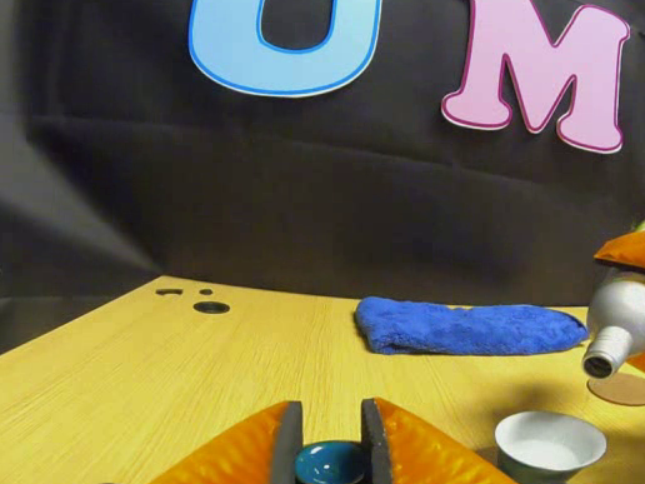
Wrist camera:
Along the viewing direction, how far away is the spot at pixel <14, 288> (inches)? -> 21.3 inches
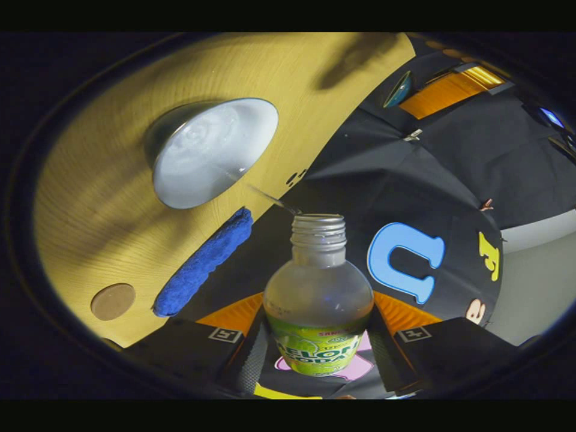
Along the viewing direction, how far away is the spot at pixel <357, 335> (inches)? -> 3.3 inches
